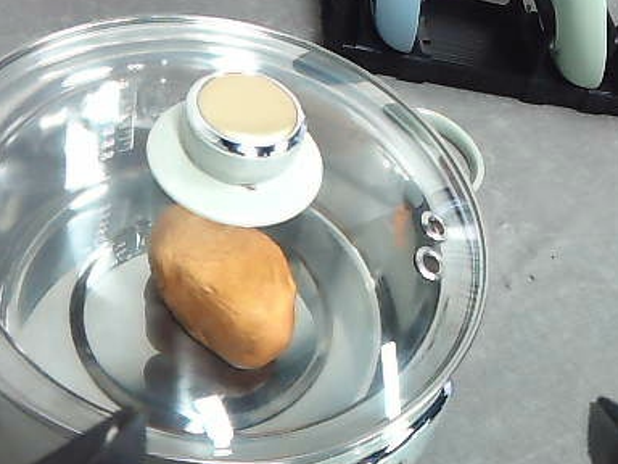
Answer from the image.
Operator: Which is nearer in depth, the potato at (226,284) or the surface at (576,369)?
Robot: potato at (226,284)
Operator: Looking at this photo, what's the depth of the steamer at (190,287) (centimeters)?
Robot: 35
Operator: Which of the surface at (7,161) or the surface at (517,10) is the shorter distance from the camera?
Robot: surface at (7,161)
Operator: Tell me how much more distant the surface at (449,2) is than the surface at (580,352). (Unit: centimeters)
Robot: 20
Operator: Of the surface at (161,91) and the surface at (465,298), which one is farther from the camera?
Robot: surface at (161,91)
